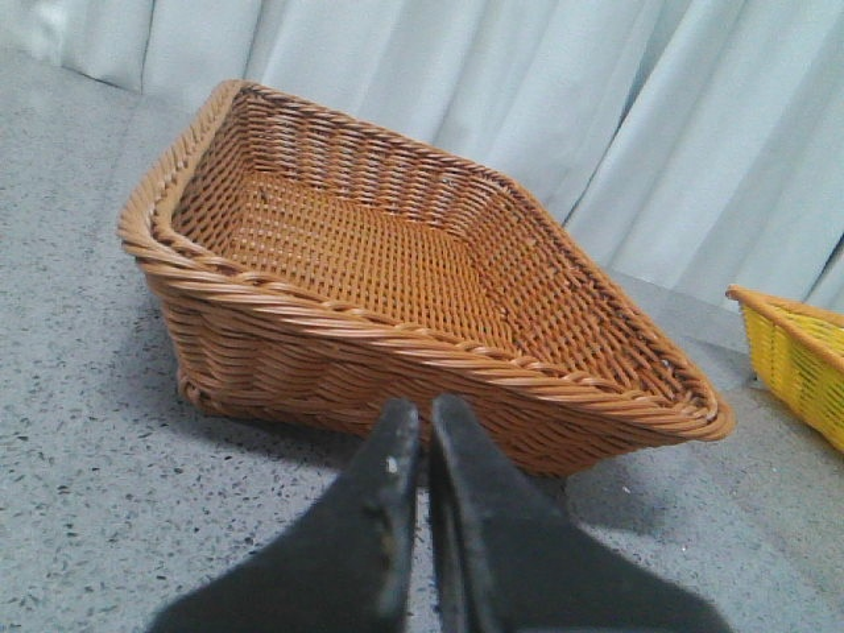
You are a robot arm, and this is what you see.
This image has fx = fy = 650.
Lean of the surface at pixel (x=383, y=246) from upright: 88 degrees
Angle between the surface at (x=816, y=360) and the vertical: 29 degrees
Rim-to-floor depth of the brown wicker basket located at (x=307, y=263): 5.6 cm
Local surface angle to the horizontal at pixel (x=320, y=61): 87 degrees
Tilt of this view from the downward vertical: 67 degrees
